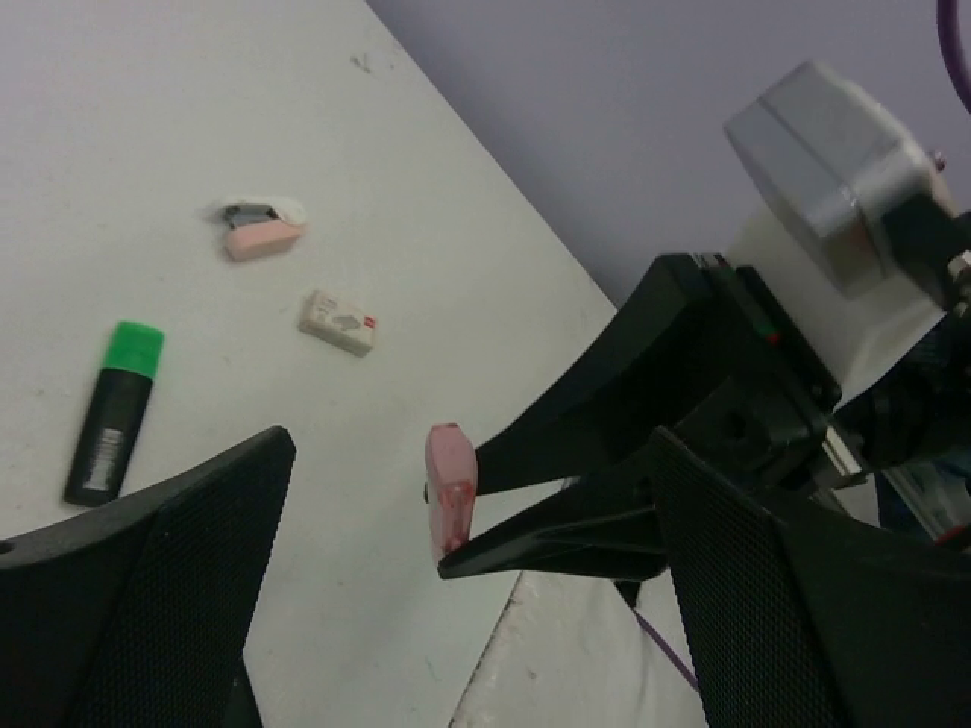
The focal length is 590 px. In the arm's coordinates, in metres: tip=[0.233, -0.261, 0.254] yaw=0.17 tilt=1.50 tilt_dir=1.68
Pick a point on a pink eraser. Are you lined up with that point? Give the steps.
Pink eraser: at (449, 463)
Where the gripper would land if lowered vertically: (175, 637)
Error right in the picture ≈ 0.018 m
Error up in the picture ≈ 0.019 m
Picture right, in the arm's axes = (cos(yaw), sin(yaw)) = (cos(0.17), sin(0.17)) = (0.986, 0.169)
Picture up, in the arm's axes = (-sin(yaw), cos(yaw)) = (-0.169, 0.986)
Move = error right * picture right + error up * picture up = 0.018 * (0.986, 0.169) + 0.019 * (-0.169, 0.986) = (0.015, 0.022) m
Goal = tip + move = (0.233, -0.261) + (0.015, 0.022) = (0.248, -0.239) m
Length of the move = sqrt(0.015^2 + 0.022^2) = 0.027 m
Lined up (within 0.02 m)? 0.027 >= 0.02, so no
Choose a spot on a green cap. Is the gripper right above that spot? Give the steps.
Green cap: at (137, 342)
Where the gripper would land if lowered vertically: (175, 637)
Error right in the picture ≈ -0.070 m
Error up in the picture ≈ 0.145 m
Picture right, in the arm's axes = (cos(yaw), sin(yaw)) = (cos(0.17), sin(0.17)) = (0.986, 0.169)
Picture up, in the arm's axes = (-sin(yaw), cos(yaw)) = (-0.169, 0.986)
Move = error right * picture right + error up * picture up = -0.070 * (0.986, 0.169) + 0.145 * (-0.169, 0.986) = (-0.094, 0.131) m
Goal = tip + move = (0.233, -0.261) + (-0.094, 0.131) = (0.139, -0.130) m
Length of the move = sqrt((-0.094)^2 + 0.131^2) = 0.161 m
Lined up (within 0.02 m)? 0.161 >= 0.02, so no
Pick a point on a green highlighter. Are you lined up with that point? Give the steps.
Green highlighter: at (123, 390)
Where the gripper would land if lowered vertically: (175, 637)
Error right in the picture ≈ -0.067 m
Error up in the picture ≈ 0.114 m
Picture right, in the arm's axes = (cos(yaw), sin(yaw)) = (cos(0.17), sin(0.17)) = (0.986, 0.169)
Picture up, in the arm's axes = (-sin(yaw), cos(yaw)) = (-0.169, 0.986)
Move = error right * picture right + error up * picture up = -0.067 * (0.986, 0.169) + 0.114 * (-0.169, 0.986) = (-0.085, 0.101) m
Goal = tip + move = (0.233, -0.261) + (-0.085, 0.101) = (0.148, -0.160) m
Length of the move = sqrt((-0.085)^2 + 0.101^2) = 0.132 m
Lined up (within 0.02 m)? 0.132 >= 0.02, so no
